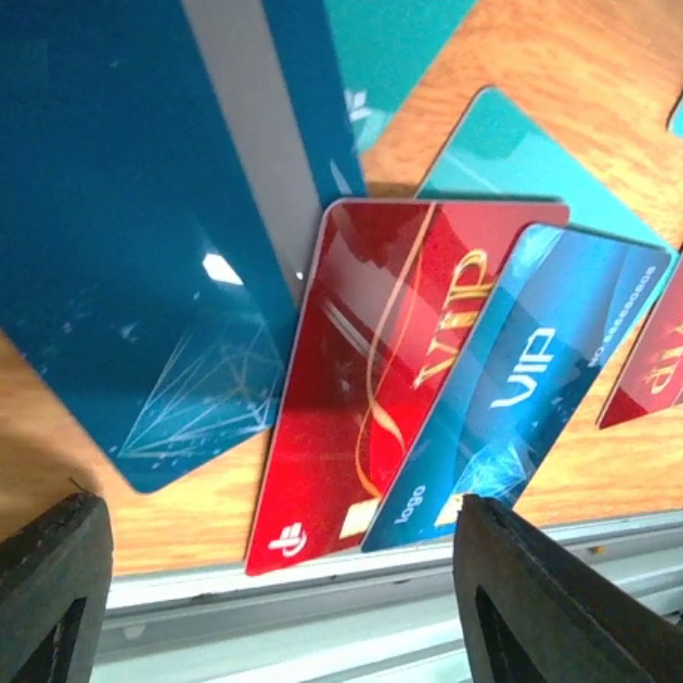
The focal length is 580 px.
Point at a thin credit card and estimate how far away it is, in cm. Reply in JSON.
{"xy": [572, 289], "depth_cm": 12.4}
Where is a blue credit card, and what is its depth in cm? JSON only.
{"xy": [122, 168], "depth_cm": 7.2}
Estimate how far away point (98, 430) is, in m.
0.090
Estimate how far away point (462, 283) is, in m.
0.108
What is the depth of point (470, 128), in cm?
9.2
